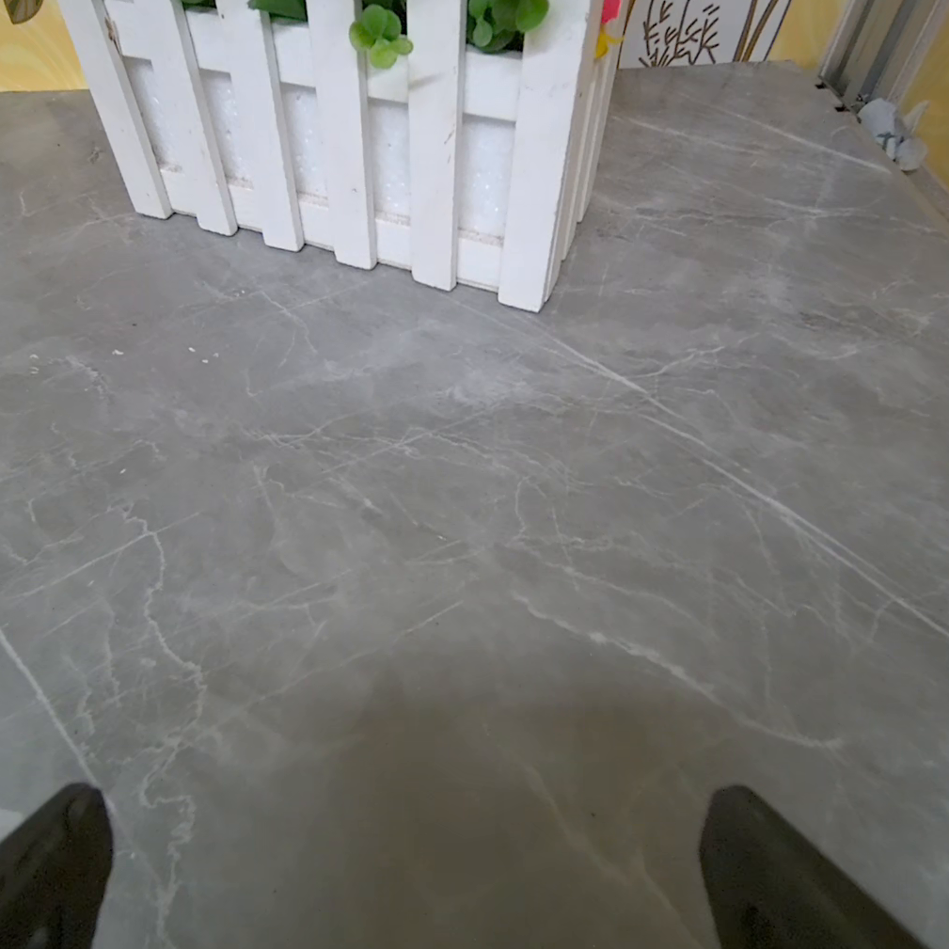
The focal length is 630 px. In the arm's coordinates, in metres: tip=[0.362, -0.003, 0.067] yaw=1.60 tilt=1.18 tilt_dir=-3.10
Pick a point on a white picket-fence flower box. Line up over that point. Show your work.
White picket-fence flower box: pixel (420, 165)
Spot straight below the gripper: (403, 894)
Offset right in the picture ≈ 0.007 m
Offset up in the picture ≈ 0.204 m
Picture right, in the arm's axes = (cos(yaw), sin(yaw)) = (cos(1.60), sin(1.60)) = (-0.029, 1.000)
Picture up, in the arm's axes = (-sin(yaw), cos(yaw)) = (-1.000, -0.029)
Move = offset right × picture right + offset up × picture up = 0.007 × (-0.029, 1.000) + 0.204 × (-1.000, -0.029) = (-0.204, 0.001) m
New position = tip + move = (0.362, -0.003) + (-0.204, 0.001) = (0.158, -0.002) m
Length of the move = √((-0.204)² + 0.001²) = 0.204 m
Already lined up (within 0.02 m)? 0.204 ≥ 0.02, so no
